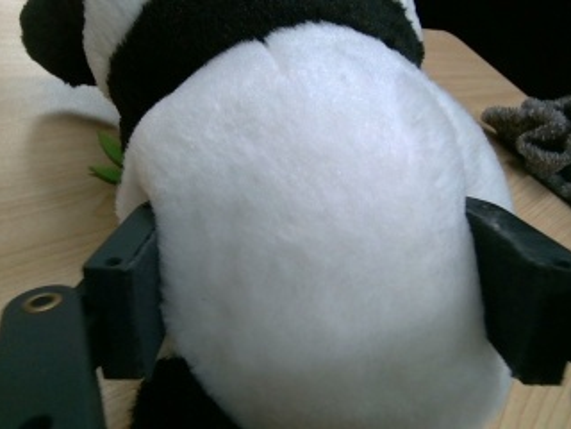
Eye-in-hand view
> Checking: how far is the plush panda toy at (307,222) from my camera right now? Roughly is fine.
78 mm
> Would the spot at pixel (386,269) be more than 50 mm from the camera in this shot?
yes
> What's the depth to the spot at pixel (52,38)? Roughly is fine.
163 mm
> Who's closer to the camera, the spot at pixel (45,226) or the spot at pixel (268,353)?
the spot at pixel (268,353)
